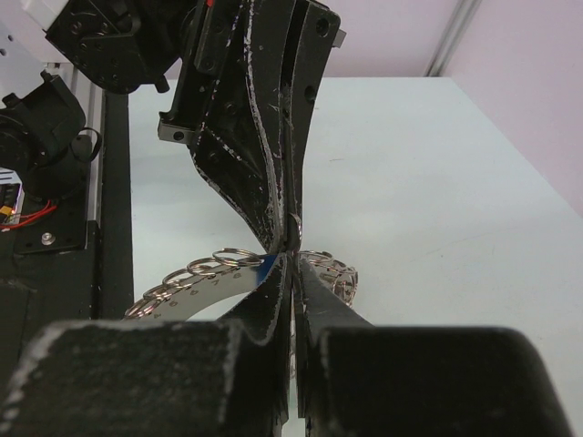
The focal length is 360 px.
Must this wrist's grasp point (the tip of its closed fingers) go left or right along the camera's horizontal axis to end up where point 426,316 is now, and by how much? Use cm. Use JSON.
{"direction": "right", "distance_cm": 16.1}

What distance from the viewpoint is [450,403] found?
30 millimetres

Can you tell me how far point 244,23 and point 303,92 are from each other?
4.3 centimetres

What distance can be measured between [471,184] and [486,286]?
19.7 cm

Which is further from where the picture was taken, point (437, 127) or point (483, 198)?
point (437, 127)

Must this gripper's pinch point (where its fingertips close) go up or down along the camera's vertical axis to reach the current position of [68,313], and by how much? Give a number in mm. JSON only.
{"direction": "down", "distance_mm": 79}

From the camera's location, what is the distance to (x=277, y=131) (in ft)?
0.563

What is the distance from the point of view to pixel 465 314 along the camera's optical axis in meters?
0.441

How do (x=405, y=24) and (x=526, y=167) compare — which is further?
(x=405, y=24)

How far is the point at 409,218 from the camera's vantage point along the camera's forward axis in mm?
527

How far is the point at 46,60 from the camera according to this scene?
630mm

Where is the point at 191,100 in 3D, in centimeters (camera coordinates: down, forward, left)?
(-6.8, 20.2, 5.9)

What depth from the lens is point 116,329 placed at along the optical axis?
0.035 metres

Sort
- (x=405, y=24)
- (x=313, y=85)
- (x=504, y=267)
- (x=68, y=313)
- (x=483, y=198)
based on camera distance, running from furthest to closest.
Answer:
(x=405, y=24), (x=483, y=198), (x=504, y=267), (x=68, y=313), (x=313, y=85)

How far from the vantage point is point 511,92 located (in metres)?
0.677

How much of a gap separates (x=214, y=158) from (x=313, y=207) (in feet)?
1.061

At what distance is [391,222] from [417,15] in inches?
18.49

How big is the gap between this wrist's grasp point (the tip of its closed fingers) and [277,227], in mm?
23

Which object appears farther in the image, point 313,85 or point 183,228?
point 183,228

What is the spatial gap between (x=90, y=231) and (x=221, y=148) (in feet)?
1.016

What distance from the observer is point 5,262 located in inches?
15.05

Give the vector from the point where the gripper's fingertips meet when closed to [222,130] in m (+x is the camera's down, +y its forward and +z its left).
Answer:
(-0.066, 0.045, 0.039)

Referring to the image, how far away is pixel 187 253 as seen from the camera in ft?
1.413

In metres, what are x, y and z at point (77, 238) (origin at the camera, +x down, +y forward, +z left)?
(0.021, 0.411, 0.253)

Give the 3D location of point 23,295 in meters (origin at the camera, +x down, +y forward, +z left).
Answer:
(0.078, 0.364, 0.282)

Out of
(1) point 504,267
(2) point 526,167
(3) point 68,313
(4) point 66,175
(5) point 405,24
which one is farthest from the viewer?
(5) point 405,24

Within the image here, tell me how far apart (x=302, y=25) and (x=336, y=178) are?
0.382 meters
